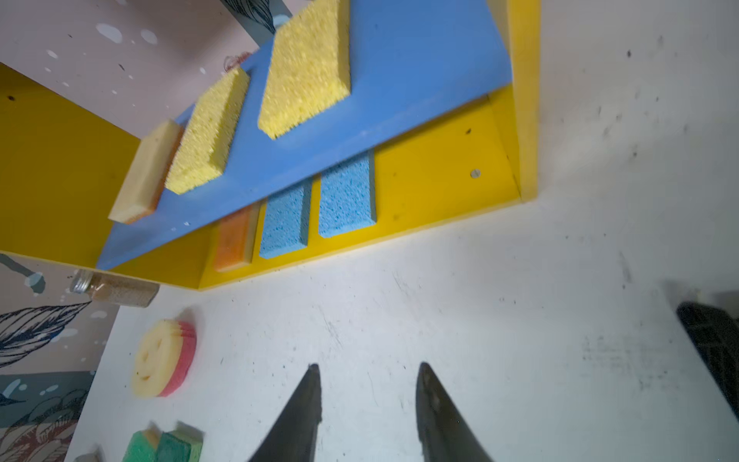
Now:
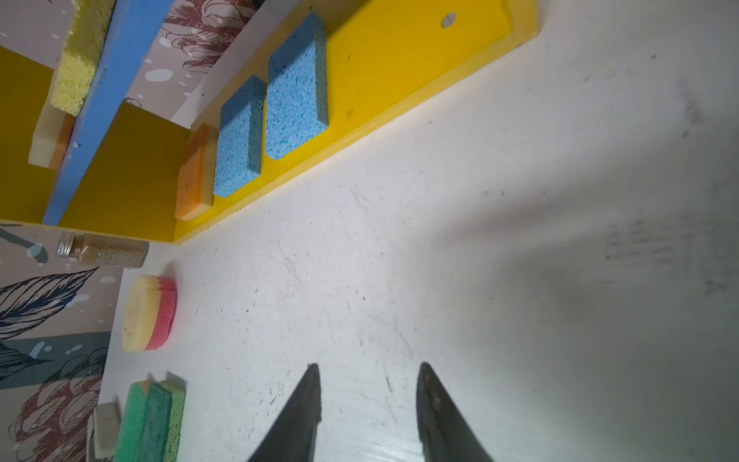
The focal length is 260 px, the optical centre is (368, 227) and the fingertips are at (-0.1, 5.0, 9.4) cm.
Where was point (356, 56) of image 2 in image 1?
[401, 175]
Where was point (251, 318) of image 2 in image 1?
[288, 374]
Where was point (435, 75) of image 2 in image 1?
[465, 209]
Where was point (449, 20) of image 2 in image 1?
[476, 173]
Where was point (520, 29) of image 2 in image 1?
[525, 196]
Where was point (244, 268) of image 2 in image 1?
[282, 325]
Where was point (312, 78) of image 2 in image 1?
[366, 185]
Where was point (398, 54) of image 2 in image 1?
[437, 185]
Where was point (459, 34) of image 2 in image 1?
[483, 185]
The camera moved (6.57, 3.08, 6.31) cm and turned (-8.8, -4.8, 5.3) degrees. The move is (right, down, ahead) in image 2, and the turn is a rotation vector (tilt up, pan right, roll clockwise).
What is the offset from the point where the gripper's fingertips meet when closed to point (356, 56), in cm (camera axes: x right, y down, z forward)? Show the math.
Match in image 1: (401, 175)
Lens distortion: small, but non-square pixels can throw off triangulation
Depth ≈ 22.0 cm
Right of the camera ≈ -1.0 cm
Down from the camera ≈ -13.6 cm
From the fingertips = (right, down, depth) - fingertips = (-1.0, -13.6, 22.0) - (-0.1, 5.0, 9.4) = (-0.9, -18.6, 12.6) cm
Between the fingers? no
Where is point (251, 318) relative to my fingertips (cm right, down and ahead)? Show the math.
Match in image 1: (288, 374)
Lens distortion: small
Corrected for the turn = (288, 374) rotated by (8.8, 4.8, -5.3) degrees = (327, 328)
Shift in x = 327 - 251 = 76 px
Pixels from centre = 327 - 368 = -41 px
Depth = (focal length · move right - pixels from centre · move ahead) / shift = (260 · 6.57 - (-41) · 6.31) / 76 = (1708.2 - (-258.71)) / 76 = 1966.91 / 76 = 25.9 cm
Right of the camera ≈ -11.7 cm
Down from the camera ≈ 8.5 cm
From the fingertips = (right, down, depth) - fingertips = (-11.7, 8.5, 25.9) - (-0.1, 5.0, 9.4) = (-11.6, 3.5, 16.5) cm
Between the fingers? no
